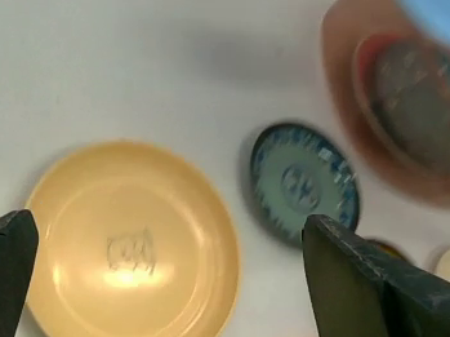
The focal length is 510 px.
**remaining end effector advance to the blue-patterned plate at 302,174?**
271 millimetres.

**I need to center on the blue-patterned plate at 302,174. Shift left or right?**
Right.

